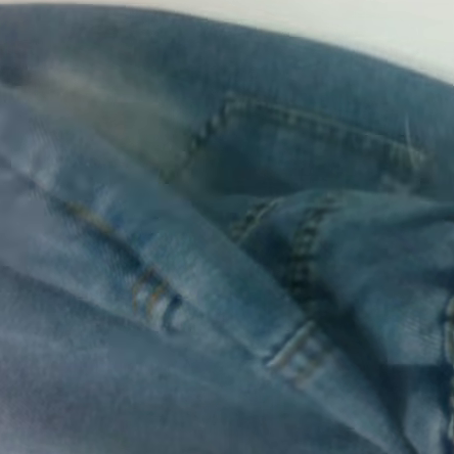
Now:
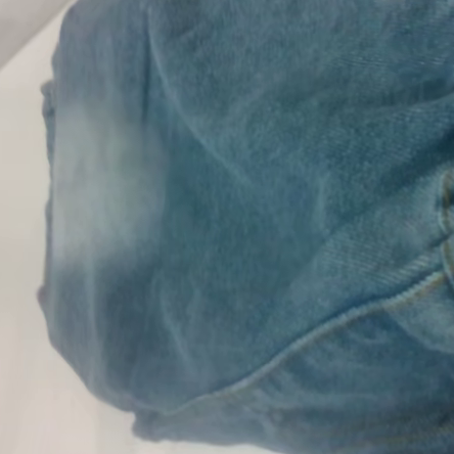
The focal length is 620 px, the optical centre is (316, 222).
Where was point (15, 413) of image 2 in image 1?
out of view
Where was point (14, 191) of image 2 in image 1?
out of view
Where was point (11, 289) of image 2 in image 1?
out of view
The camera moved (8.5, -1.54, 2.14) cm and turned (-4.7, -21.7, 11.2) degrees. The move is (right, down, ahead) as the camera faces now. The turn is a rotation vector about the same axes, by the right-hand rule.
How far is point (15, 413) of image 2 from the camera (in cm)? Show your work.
In image 1: out of view, so can't triangulate
Estimated depth ≈ 62.4 cm
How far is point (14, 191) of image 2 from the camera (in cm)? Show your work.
In image 1: out of view, so can't triangulate
Estimated depth ≈ 64.7 cm
